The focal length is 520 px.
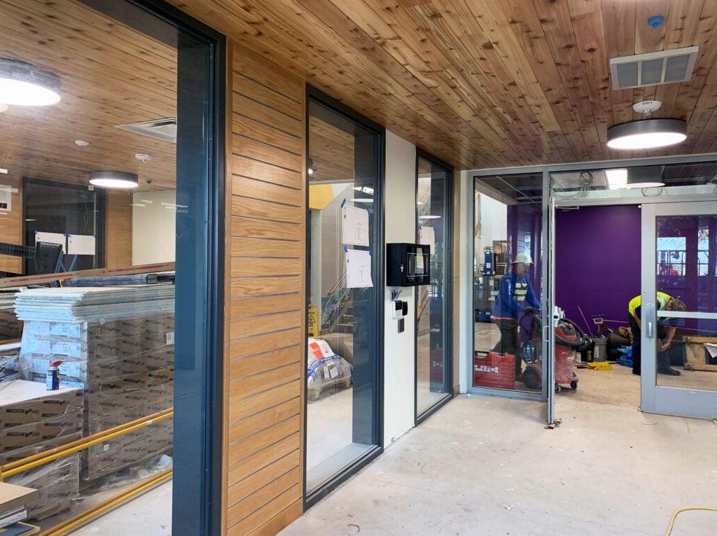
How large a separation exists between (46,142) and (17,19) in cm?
93

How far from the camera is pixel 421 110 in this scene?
137 inches

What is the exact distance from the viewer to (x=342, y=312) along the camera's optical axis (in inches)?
150

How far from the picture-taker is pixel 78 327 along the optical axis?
9.18ft

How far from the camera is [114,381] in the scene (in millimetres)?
3076

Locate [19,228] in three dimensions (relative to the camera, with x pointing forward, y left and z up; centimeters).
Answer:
(229, 148, 17)

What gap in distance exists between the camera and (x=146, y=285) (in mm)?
3129

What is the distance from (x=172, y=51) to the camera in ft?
7.88

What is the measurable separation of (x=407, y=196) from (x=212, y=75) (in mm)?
2318

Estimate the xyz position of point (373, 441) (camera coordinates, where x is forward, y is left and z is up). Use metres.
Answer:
(3.87, -0.11, -1.28)

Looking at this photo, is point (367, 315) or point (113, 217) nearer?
point (113, 217)

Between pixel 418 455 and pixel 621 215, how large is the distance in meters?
6.16

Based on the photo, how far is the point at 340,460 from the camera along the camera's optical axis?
356 centimetres

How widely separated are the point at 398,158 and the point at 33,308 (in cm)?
273

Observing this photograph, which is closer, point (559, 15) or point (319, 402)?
point (559, 15)

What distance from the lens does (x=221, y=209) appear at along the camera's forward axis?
90.7 inches

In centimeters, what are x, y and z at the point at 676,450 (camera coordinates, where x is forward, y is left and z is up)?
(397, -241, -138)

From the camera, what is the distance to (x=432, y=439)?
4.18 meters

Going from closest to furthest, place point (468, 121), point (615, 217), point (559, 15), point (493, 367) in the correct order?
point (559, 15) < point (468, 121) < point (493, 367) < point (615, 217)

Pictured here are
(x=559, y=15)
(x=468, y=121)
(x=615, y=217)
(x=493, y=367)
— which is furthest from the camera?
(x=615, y=217)

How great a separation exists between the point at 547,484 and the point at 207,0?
330 centimetres

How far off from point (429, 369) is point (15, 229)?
3.73 metres

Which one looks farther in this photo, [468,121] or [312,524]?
[468,121]
